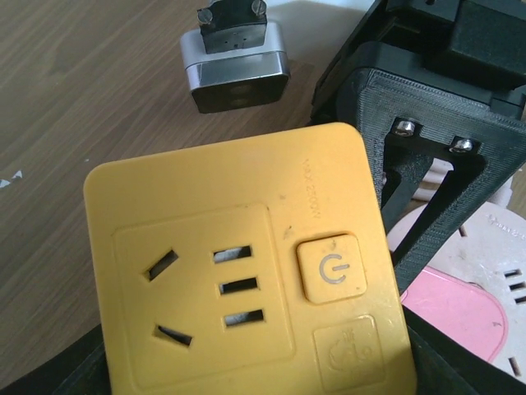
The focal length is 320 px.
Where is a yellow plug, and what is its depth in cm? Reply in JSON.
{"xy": [245, 276], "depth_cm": 6.5}
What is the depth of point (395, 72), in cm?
10.0
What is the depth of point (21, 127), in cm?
21.3
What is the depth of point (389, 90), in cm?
10.1
